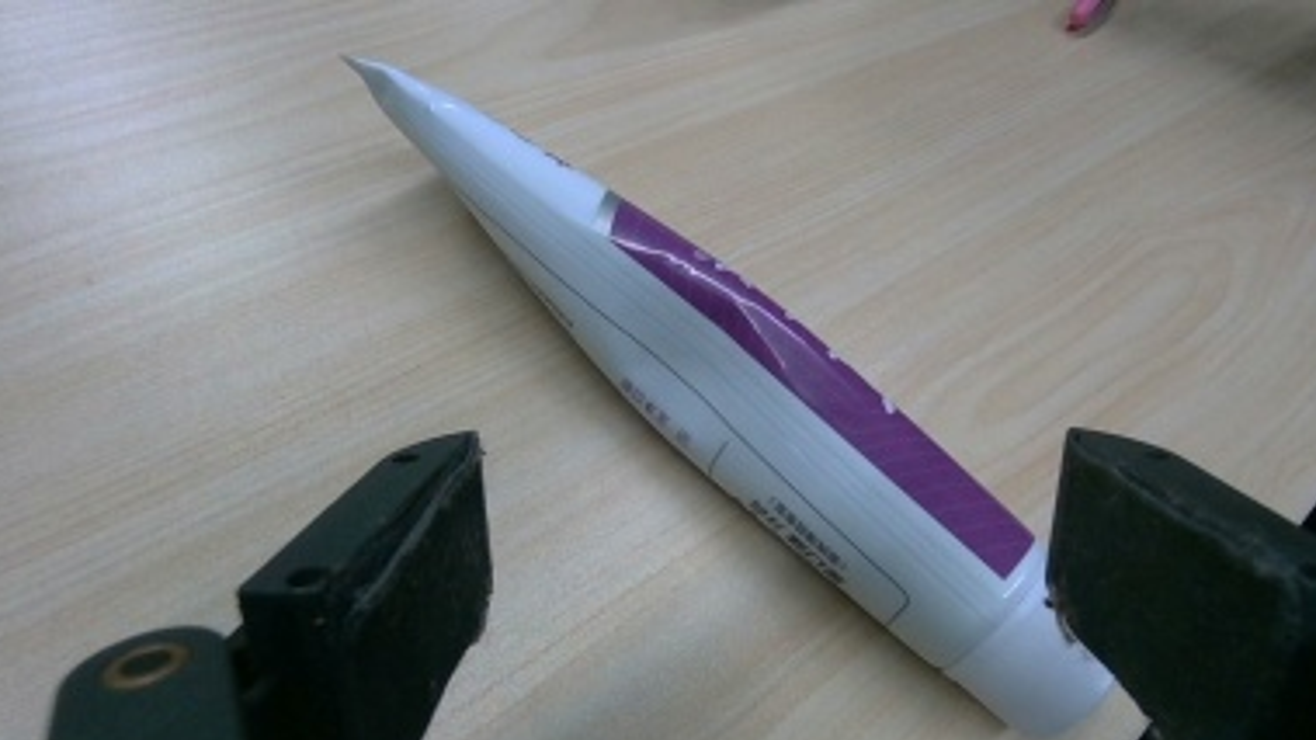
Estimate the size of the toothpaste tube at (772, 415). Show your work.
Actual size ~ 19.8 cm
Opposite edges: (357, 57), (1101, 699)
Apparent size = sqrt((1101 - 357)**2 + (699 - 57)**2) = 983 px
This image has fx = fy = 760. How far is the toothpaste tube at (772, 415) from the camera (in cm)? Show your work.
Distance = focal length * actual size / apparent size = 760 * 19.8 / 983 = 15.3 cm
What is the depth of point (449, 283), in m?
0.181
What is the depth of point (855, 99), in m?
0.255
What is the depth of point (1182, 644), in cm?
7.3
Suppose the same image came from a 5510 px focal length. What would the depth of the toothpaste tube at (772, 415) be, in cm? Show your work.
Distance = focal length * actual size / apparent size = 5510 * 19.8 / 983 = 111.0 cm
